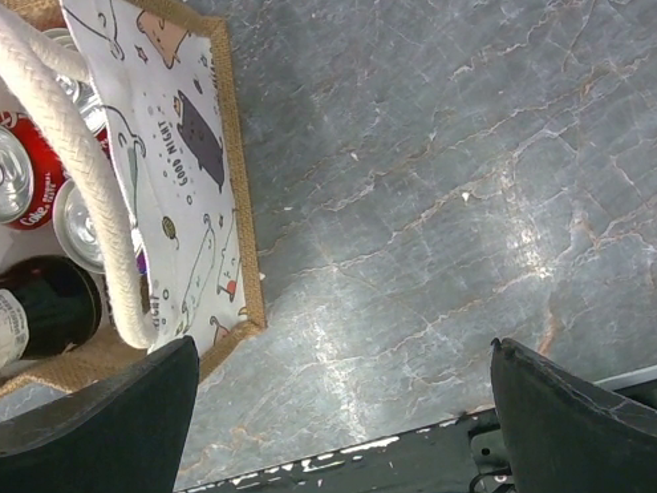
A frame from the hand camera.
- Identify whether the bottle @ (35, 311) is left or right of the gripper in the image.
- left
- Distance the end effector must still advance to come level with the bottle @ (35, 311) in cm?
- 8.7 cm
